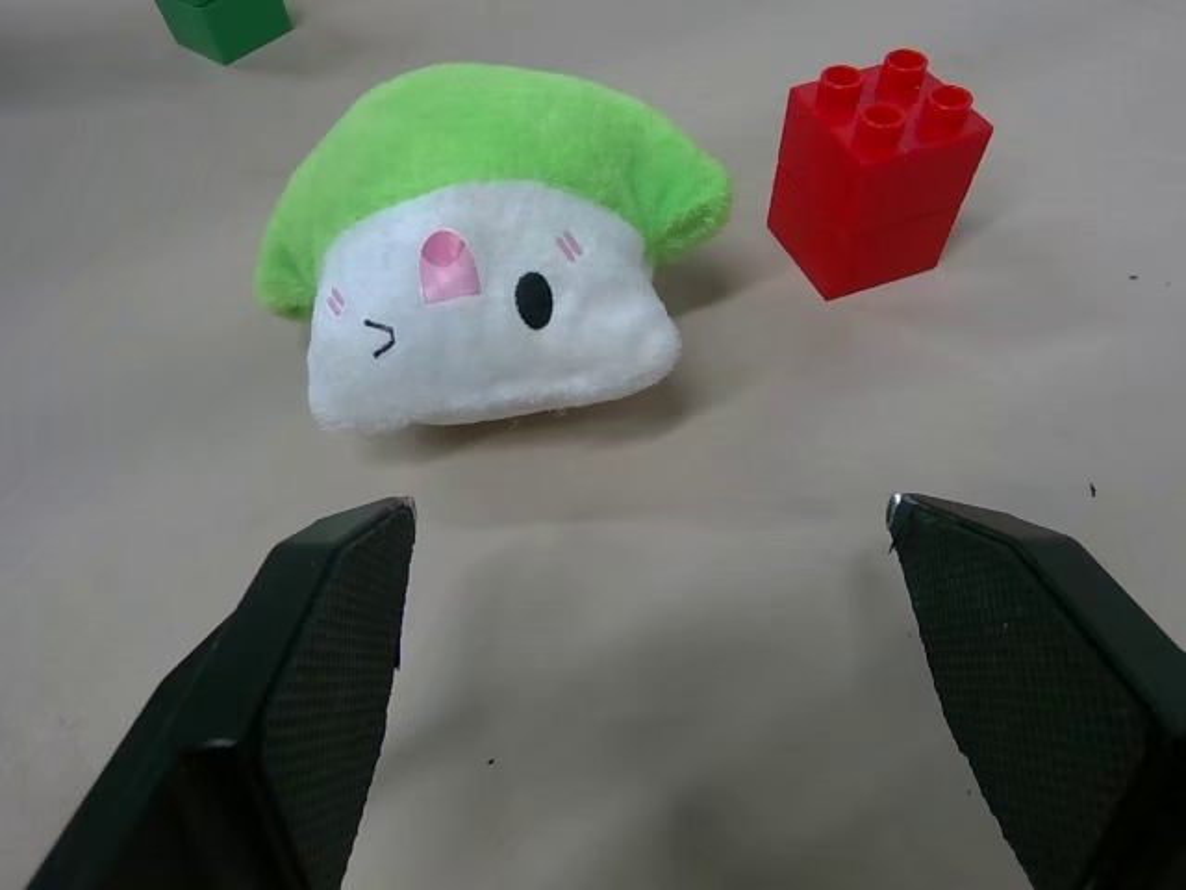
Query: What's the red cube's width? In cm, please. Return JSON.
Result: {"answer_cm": 4.4}
